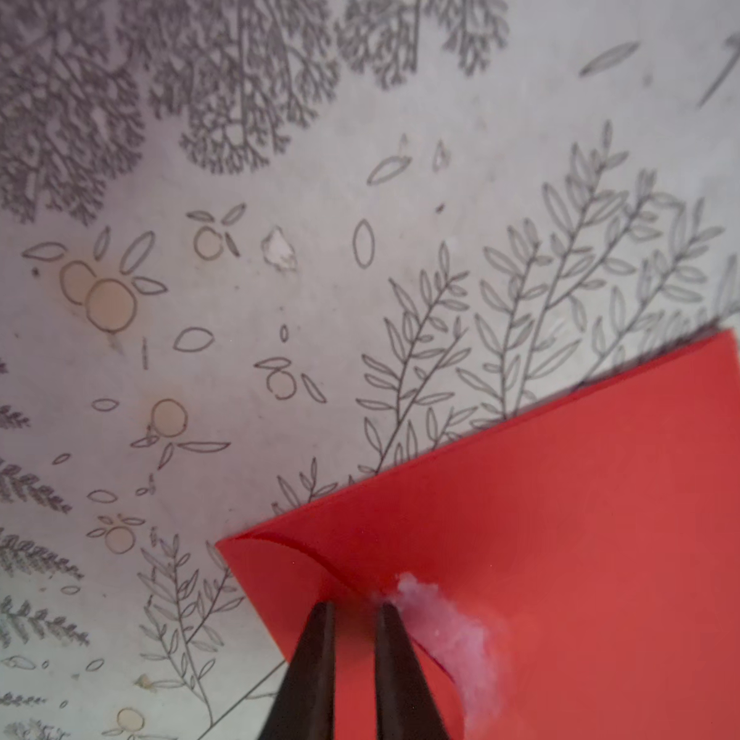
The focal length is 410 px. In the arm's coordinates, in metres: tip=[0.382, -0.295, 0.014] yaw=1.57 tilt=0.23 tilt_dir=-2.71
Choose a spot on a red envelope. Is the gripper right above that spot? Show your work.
Red envelope: at (591, 525)
Spot straight below the gripper: (365, 618)
Offset right in the picture ≈ 0.044 m
Offset up in the picture ≈ 0.027 m
Picture right, in the arm's axes = (cos(yaw), sin(yaw)) = (cos(1.57), sin(1.57)) = (0.001, 1.000)
Picture up, in the arm's axes = (-sin(yaw), cos(yaw)) = (-1.000, 0.001)
Move = offset right × picture right + offset up × picture up = 0.044 × (0.001, 1.000) + 0.027 × (-1.000, 0.001) = (-0.027, 0.044) m
New position = tip + move = (0.382, -0.295) + (-0.027, 0.044) = (0.355, -0.251) m
Length of the move = √((-0.027)² + 0.044²) = 0.052 m
Lined up (within 0.02 m)? 0.052 ≥ 0.02, so no
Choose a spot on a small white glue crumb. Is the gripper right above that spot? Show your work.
Small white glue crumb: at (451, 636)
Spot straight below the gripper: (365, 618)
Offset right in the picture ≈ 0.019 m
Offset up in the picture ≈ 0.000 m
Picture right, in the arm's axes = (cos(yaw), sin(yaw)) = (cos(1.57), sin(1.57)) = (0.001, 1.000)
Picture up, in the arm's axes = (-sin(yaw), cos(yaw)) = (-1.000, 0.001)
Move = offset right × picture right + offset up × picture up = 0.019 × (0.001, 1.000) + 0.000 × (-1.000, 0.001) = (0.000, 0.019) m
New position = tip + move = (0.382, -0.295) + (0.000, 0.019) = (0.382, -0.276) m
Length of the move = √(0.000² + 0.019²) = 0.019 m
Lined up (within 0.02 m)? 0.019 < 0.02, so yes
